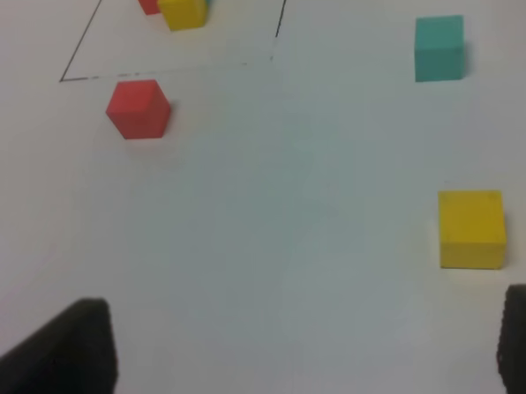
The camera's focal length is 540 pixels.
how much do we translate the arm in the plane normal to the approach direction to target the teal cube at pixel (439, 34)
right: 13.5 cm; up: 1.5 cm
Left or right of the gripper: the red block at pixel (138, 111)?
left
Is the gripper to the left of the yellow cube at pixel (471, 215) in the image?
yep
